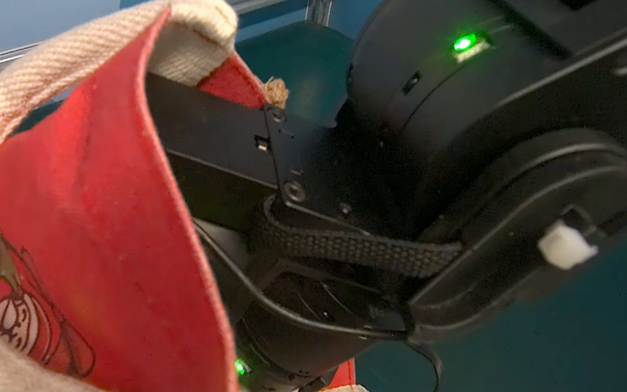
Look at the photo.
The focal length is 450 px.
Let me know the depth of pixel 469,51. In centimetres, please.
It's about 12.0cm away.
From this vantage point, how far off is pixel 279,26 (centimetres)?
Roughly 78.5cm from the viewpoint.
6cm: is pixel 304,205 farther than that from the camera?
yes
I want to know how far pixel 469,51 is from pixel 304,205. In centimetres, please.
5.3cm
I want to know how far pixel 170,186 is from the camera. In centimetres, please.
Estimated at 8.5cm.
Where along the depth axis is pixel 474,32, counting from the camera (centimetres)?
Roughly 12.3cm from the viewpoint.
